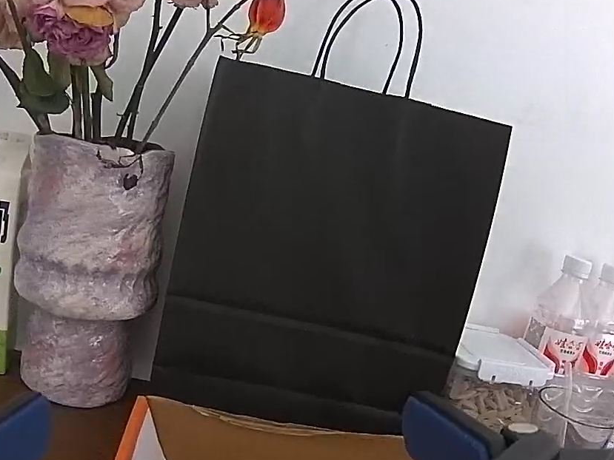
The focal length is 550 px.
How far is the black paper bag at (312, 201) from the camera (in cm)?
44.6
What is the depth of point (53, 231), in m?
0.43
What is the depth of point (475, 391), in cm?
45.4
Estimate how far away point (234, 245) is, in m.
0.44
